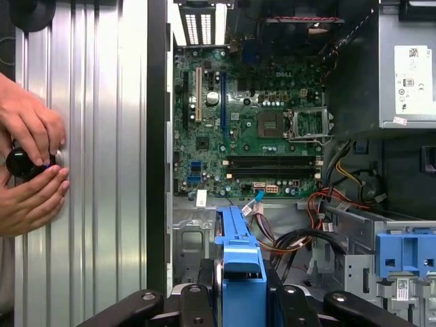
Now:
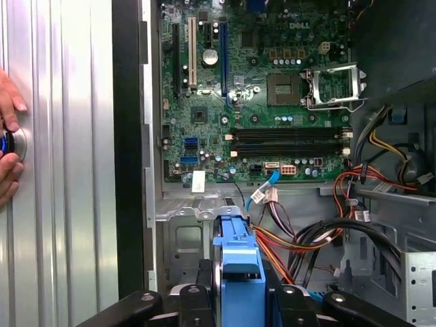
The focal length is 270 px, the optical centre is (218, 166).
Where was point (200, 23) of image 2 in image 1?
[205, 72]
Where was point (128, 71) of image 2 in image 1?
[157, 128]
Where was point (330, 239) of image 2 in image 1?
[301, 244]
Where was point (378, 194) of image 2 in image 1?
[338, 211]
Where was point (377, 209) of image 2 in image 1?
[338, 222]
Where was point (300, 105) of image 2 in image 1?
[282, 138]
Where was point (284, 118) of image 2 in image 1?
[270, 148]
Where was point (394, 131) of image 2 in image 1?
[358, 159]
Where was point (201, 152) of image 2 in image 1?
[204, 173]
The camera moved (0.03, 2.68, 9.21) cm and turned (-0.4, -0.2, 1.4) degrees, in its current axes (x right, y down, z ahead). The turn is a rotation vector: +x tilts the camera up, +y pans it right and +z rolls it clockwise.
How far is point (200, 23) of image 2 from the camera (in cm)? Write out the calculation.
Match in image 1: (205, 72)
Lens distortion: small
Without the rotation = (205, 72) rotated by (0.4, 0.2, -1.4) degrees = (204, 70)
Shift in y = 70 - 23 = 47 px
Pixels from centre = 70 - 166 = -96 px
Depth = (focal length * move down - pixels from centre * move ahead) / shift = (270 * 2.68 - (-96) * 9.21) / 47 = (723.6 - (-884.16)) / 47 = 1607.76 / 47 = 34.2 cm
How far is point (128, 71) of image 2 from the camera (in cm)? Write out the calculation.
Match in image 1: (157, 128)
Lens distortion: small
Without the rotation = (157, 128) rotated by (0.4, 0.2, -1.4) degrees = (157, 128)
Shift in y = 128 - 71 = 57 px
Pixels from centre = 128 - 166 = -38 px
Depth = (focal length * move down - pixels from centre * move ahead) / shift = (270 * 2.68 - (-38) * 9.21) / 57 = (723.6 - (-349.98)) / 57 = 1073.58 / 57 = 18.8 cm
